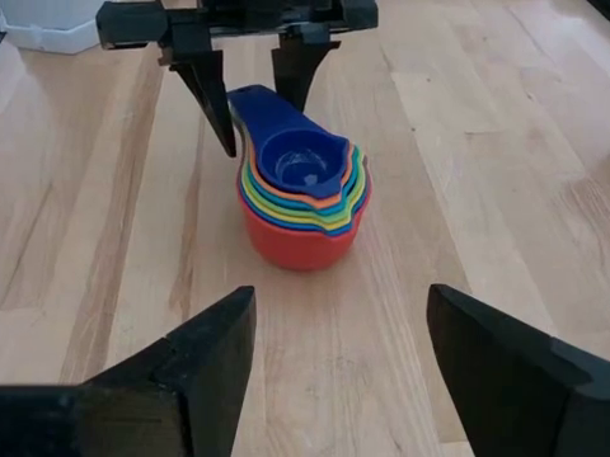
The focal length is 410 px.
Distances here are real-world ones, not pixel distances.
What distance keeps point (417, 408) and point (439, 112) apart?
27.4 cm

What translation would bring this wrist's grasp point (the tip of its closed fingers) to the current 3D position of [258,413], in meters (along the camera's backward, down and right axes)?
(-0.116, 0.082, -0.035)

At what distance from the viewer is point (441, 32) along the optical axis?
0.485 meters

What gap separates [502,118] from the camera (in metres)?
0.389

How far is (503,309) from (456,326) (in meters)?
0.208

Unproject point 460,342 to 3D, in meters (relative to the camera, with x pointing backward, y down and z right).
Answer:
(-0.087, 0.024, 0.033)

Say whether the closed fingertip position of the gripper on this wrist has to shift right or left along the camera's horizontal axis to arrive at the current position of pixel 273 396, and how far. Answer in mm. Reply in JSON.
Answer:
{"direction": "left", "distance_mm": 27}

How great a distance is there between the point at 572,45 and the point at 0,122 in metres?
0.604

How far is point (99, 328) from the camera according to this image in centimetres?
25.2

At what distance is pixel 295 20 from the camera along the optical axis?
0.270 meters

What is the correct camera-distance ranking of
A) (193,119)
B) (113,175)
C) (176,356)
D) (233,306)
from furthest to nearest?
(193,119) > (113,175) > (233,306) > (176,356)

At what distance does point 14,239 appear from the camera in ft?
0.948

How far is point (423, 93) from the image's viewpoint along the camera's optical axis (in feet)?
1.346

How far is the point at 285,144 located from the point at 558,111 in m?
0.299

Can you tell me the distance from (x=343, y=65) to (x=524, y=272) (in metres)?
0.275

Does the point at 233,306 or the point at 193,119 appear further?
the point at 193,119

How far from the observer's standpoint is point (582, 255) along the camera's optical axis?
0.297 metres

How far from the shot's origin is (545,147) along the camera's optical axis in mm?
366

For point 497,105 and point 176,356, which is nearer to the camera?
point 176,356

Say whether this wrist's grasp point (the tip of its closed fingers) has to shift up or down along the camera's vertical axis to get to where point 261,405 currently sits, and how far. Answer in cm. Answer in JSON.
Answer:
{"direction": "down", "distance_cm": 7.9}

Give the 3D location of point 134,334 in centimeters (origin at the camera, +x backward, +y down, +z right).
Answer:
(-25.0, 6.5, -10.5)

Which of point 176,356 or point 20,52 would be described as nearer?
point 176,356

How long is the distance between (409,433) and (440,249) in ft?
0.422

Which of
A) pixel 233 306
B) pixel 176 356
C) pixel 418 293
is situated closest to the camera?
pixel 176 356

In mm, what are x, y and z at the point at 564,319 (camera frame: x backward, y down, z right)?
(-266, 59, 169)

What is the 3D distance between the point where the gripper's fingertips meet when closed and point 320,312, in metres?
0.158

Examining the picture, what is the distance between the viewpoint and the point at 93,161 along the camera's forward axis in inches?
13.30
